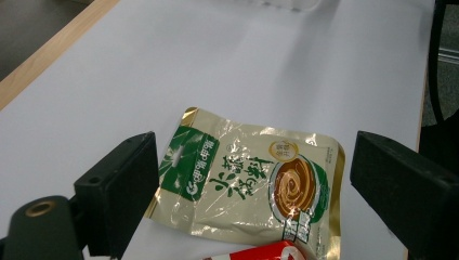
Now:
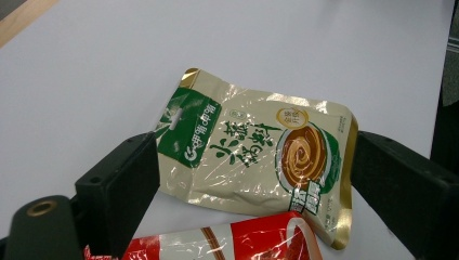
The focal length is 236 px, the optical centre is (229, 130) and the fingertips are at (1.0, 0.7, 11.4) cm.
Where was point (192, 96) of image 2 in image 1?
[192, 134]
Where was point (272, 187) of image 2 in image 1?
[266, 218]
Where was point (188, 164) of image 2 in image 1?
[190, 198]
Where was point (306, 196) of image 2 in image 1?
[297, 226]
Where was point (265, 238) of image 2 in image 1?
out of view
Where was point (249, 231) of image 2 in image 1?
out of view
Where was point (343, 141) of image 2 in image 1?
[331, 171]
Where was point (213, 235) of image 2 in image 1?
out of view
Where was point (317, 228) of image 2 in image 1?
[309, 255]
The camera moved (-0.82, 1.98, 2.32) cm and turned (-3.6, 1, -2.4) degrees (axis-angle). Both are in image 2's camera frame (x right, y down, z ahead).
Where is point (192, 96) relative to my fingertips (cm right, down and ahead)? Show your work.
In image 1: (192, 134)
Lens distortion: small
Without the rotation = (192, 134) rotated by (3.6, -1, 2.4) degrees = (188, 118)
Parallax in y = 118 − 96 = 22 px
Pixels from centre = 118 − 130 = -12 px
Depth = (focal length × move down − pixels from centre × move ahead) ÷ parallax = (236 × 1.98 − (-12) × 2.32) ÷ 22 = (467.28 − (-27.84)) ÷ 22 = 495.12 ÷ 22 = 22.5 cm
Right of the camera = (x − centre x) × depth ÷ focal length = (192 − 229) × 22.5 ÷ 236 = -3.5 cm
Down from the camera = (y − centre y) × depth ÷ focal length = (96 − 130) × 22.5 ÷ 236 = -3.2 cm
From the fingertips = (right, down, depth) − fingertips = (-3.5, -3.2, 22.5) − (1.0, 0.7, 11.4) = (-4.5, -3.9, 11.1) cm
If I closed now, would that point be between the fingertips? no
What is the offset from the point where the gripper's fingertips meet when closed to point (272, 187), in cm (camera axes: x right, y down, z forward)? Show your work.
In image 1: (266, 218)
Lens distortion: small
Without the rotation = (266, 218) rotated by (3.6, -1, 2.4) degrees = (258, 203)
Parallax in y = 203 − 187 = 16 px
Pixels from centre = 203 − 130 = 73 px
Depth = (focal length × move down − pixels from centre × move ahead) ÷ parallax = (236 × 1.98 − 73 × 2.32) ÷ 16 = (467.28 − 169.36) ÷ 16 = 297.92 ÷ 16 = 18.6 cm
Right of the camera = (x − centre x) × depth ÷ focal length = (272 − 229) × 18.6 ÷ 236 = 3.4 cm
Down from the camera = (y − centre y) × depth ÷ focal length = (187 − 130) × 18.6 ÷ 236 = 4.5 cm
From the fingertips = (right, down, depth) − fingertips = (3.4, 4.5, 18.6) − (1.0, 0.7, 11.4) = (2.4, 3.8, 7.2) cm
If I closed now, would that point be between the fingertips? no
